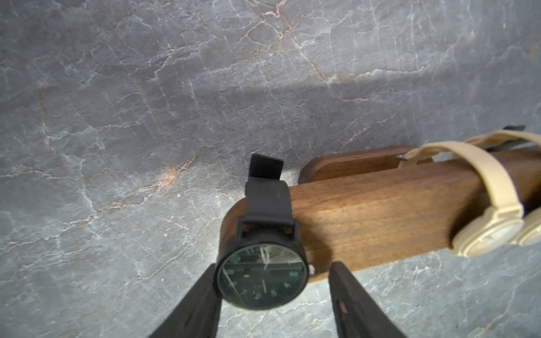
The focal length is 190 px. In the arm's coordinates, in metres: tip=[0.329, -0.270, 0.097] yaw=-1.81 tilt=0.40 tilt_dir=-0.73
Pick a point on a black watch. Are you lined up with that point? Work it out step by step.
Black watch: at (262, 275)
Going straight down, the gripper lands at: (272, 274)
Offset right in the image ≈ -0.007 m
Offset up in the image ≈ 0.011 m
Image right, in the arm's axes = (cos(yaw), sin(yaw)) = (cos(-1.81), sin(-1.81)) = (-0.237, -0.972)
Image up, in the arm's axes = (-sin(yaw), cos(yaw)) = (0.972, -0.237)
Move = offset right * image right + offset up * image up = -0.007 * (-0.237, -0.972) + 0.011 * (0.972, -0.237) = (0.012, 0.004) m
New position = tip + move = (0.329, -0.270) + (0.012, 0.004) = (0.341, -0.266) m
Length of the move = sqrt(0.012^2 + 0.004^2) = 0.013 m
Lined up (within 0.02 m)? 0.013 < 0.02, so yes
